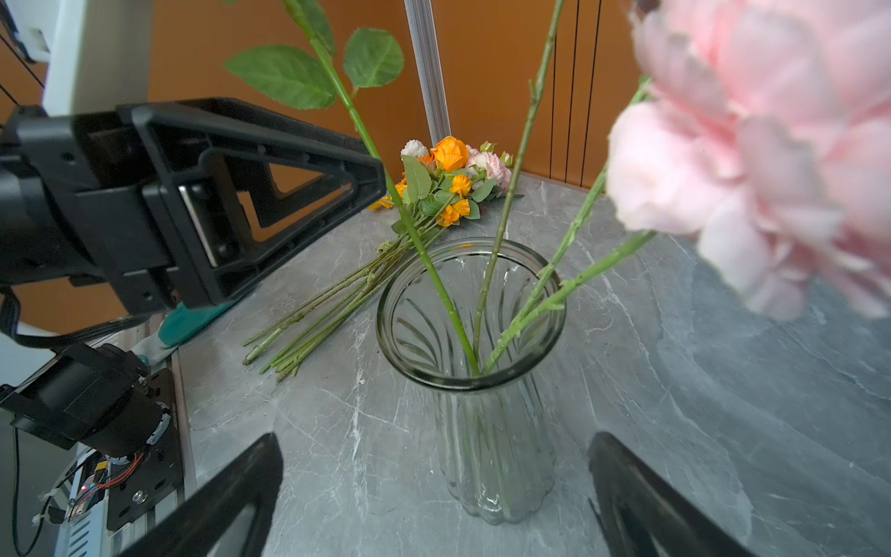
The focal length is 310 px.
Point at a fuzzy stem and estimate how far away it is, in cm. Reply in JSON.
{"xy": [493, 260], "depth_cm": 19.6}
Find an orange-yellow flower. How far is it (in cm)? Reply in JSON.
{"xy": [450, 152], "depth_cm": 57.1}
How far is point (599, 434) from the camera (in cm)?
9.2
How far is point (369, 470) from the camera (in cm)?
32.2
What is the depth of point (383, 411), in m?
0.365
